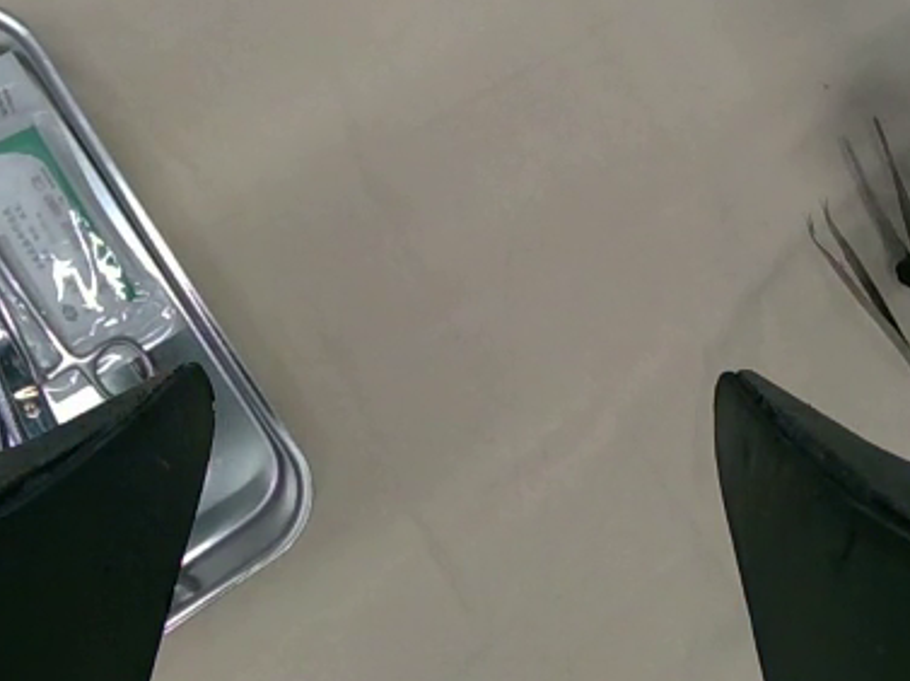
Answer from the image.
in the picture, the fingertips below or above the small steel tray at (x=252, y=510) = Above.
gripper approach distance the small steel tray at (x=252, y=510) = 9cm.
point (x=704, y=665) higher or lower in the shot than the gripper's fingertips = Lower.
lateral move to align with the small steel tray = Left: 10cm.
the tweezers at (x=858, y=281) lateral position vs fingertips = Right: 19cm.
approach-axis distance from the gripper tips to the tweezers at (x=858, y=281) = 24cm.
